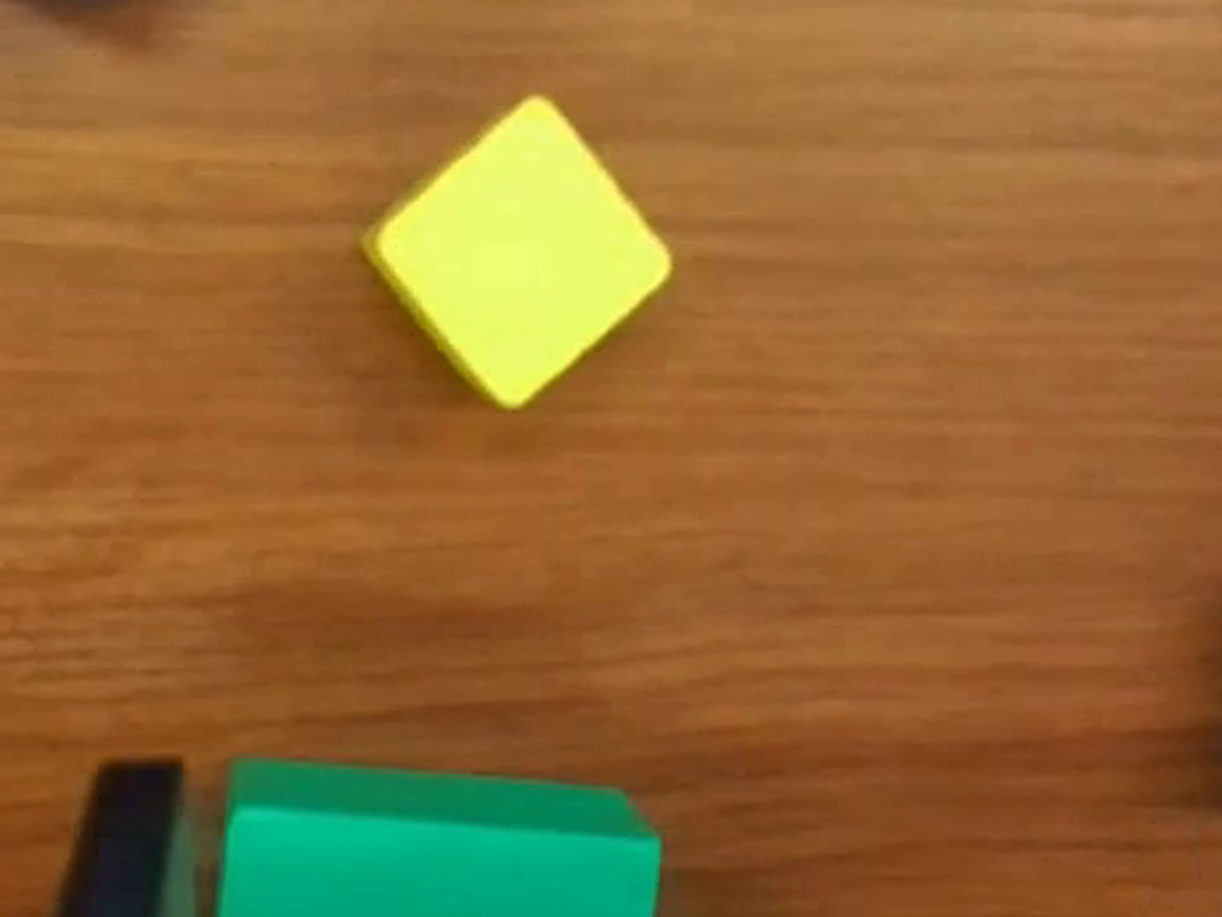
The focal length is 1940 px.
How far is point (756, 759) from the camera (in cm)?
29.3
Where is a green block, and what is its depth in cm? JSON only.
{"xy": [425, 905], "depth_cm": 25.0}
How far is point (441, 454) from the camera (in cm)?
28.2
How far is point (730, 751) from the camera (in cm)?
29.3
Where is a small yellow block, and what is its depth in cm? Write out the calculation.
Location: (523, 255)
Edges: (424, 335), (614, 177)
Span in pixels = √((614 − 424)² + (335 − 177)²) = 247 px
Actual span ≈ 3.1 cm
Distance = focal length × actual span / span in pixels = 1940 × 3.1 / 247 = 24.3 cm
